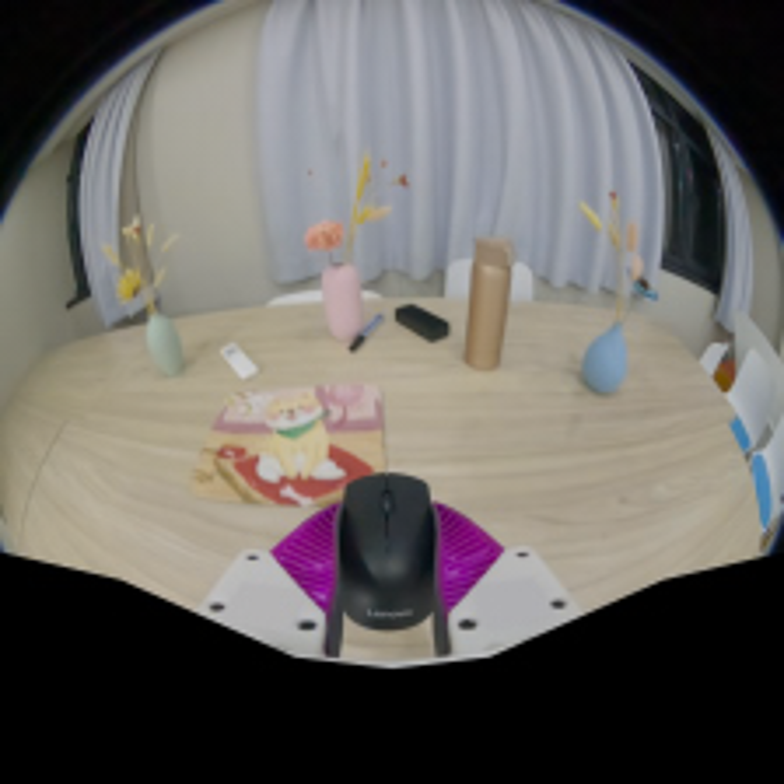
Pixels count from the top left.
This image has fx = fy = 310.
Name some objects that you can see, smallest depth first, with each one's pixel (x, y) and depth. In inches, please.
- cartoon dog mouse pad: [285, 446]; 14.9 in
- brown tumbler bottle: [491, 271]; 15.7 in
- blue vase: [603, 365]; 16.0 in
- light green vase: [166, 348]; 18.4 in
- pink vase: [341, 285]; 19.8 in
- white remote control: [236, 358]; 21.2 in
- black rectangular case: [425, 323]; 22.8 in
- white chair: [456, 285]; 40.5 in

